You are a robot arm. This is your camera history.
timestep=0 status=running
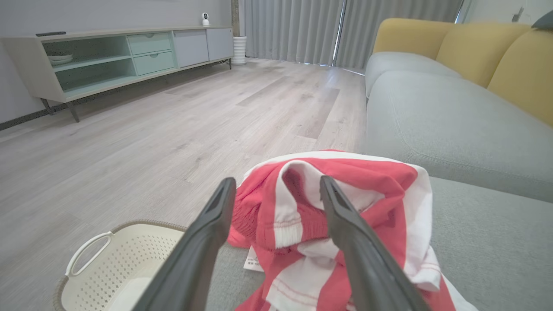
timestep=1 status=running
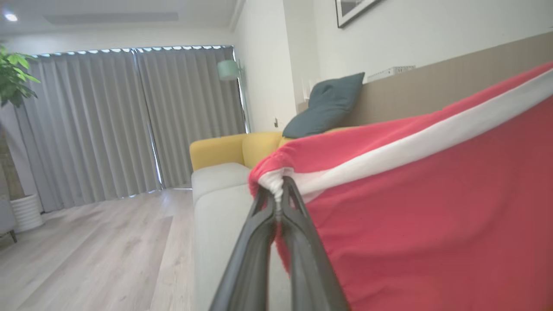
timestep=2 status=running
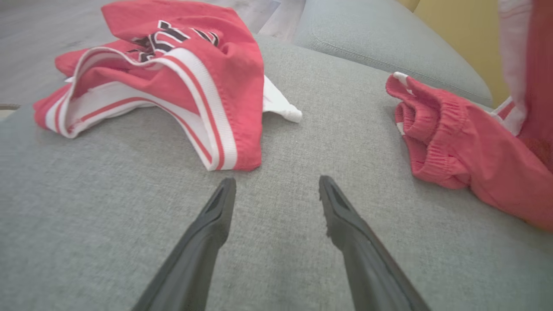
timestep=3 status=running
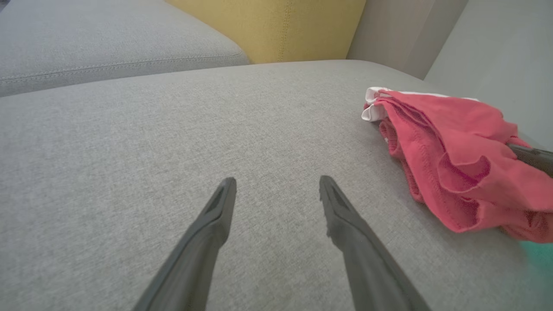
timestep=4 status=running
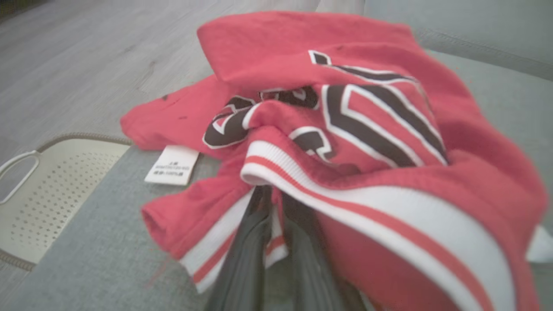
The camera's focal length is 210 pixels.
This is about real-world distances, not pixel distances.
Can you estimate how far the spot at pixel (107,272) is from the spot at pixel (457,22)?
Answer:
Close to 22.3 in.
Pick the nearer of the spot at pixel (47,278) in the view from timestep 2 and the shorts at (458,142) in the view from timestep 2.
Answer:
Going with the spot at pixel (47,278) in the view from timestep 2.
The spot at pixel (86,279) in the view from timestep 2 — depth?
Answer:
Close to 4.1 in.
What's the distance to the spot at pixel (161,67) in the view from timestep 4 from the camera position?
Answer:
Roughly 31.6 in.
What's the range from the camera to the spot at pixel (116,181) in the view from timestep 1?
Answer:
Looks like 119.3 in.
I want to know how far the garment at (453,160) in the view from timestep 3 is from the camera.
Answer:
5.5 in from the camera.
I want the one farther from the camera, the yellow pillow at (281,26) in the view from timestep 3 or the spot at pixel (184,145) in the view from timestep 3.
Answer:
The yellow pillow at (281,26) in the view from timestep 3 is the farther one.
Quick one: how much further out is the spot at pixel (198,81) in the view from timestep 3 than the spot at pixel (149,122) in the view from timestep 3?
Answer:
Depth difference is 3.4 in.
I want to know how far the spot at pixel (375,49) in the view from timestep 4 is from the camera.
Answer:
That's 4.1 in.
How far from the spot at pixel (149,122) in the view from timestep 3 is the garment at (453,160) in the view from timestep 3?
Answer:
It's about 9.4 in.
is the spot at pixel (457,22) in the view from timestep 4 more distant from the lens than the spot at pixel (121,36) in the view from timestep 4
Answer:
nope
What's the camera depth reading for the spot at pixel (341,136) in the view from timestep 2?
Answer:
I'd say 7.7 in.
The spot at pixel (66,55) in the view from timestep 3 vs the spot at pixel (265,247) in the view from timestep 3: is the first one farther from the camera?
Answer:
yep
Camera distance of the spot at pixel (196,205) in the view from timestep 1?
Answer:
Its depth is about 51.8 in.
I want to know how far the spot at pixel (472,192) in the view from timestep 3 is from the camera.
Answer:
Approximately 5.2 in.
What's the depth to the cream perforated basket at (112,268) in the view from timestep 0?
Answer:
I'd estimate 19.9 in.
